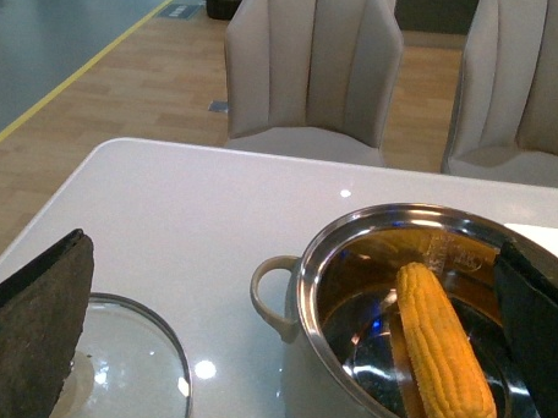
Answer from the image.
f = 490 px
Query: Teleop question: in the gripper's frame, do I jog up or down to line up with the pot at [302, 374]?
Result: down
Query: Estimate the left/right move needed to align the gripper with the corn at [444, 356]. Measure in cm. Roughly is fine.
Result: right: 15 cm
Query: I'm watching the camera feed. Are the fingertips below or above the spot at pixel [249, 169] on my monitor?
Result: below
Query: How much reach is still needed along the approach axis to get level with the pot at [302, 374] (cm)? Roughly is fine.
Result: 15 cm
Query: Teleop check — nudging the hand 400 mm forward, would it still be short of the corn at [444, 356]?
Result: no
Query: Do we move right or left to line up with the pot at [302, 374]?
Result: right
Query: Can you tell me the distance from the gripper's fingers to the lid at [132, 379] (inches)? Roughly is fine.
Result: 17 in
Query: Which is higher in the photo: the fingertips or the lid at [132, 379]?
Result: the fingertips
